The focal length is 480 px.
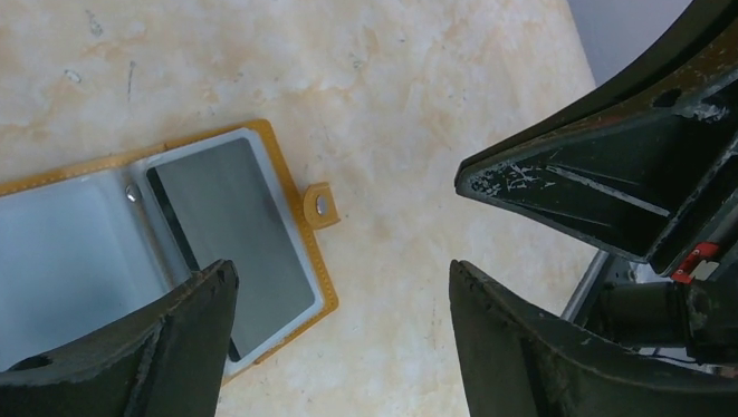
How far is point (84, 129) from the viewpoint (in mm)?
178

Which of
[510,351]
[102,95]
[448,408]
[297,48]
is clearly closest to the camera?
[510,351]

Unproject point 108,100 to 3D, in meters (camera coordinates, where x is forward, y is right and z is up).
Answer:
(0.186, -0.104, 0.043)

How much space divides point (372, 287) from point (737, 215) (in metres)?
0.169

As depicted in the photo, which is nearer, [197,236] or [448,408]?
[197,236]

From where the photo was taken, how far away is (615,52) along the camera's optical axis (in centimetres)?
68.8

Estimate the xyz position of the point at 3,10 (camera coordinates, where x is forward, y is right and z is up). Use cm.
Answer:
(16.5, -13.2, 7.2)

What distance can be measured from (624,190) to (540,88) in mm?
351

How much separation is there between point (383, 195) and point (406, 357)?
0.321 ft

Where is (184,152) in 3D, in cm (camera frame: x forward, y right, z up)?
(19.6, -7.7, 2.3)

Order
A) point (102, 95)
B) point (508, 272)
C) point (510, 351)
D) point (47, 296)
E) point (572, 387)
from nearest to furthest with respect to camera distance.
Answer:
1. point (572, 387)
2. point (510, 351)
3. point (47, 296)
4. point (102, 95)
5. point (508, 272)

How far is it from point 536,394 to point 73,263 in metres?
0.152

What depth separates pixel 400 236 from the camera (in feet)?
0.992

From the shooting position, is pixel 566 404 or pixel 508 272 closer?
pixel 566 404

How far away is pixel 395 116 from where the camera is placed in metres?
0.322

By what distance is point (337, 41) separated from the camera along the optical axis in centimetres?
29.3

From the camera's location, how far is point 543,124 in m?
0.197

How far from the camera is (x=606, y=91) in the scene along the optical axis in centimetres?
19.1

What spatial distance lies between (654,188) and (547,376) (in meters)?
0.141

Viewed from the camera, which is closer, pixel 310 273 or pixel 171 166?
pixel 171 166

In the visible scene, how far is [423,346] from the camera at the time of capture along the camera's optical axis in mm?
301

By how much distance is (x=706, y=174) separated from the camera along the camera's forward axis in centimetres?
17.3

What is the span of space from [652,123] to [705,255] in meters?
0.053
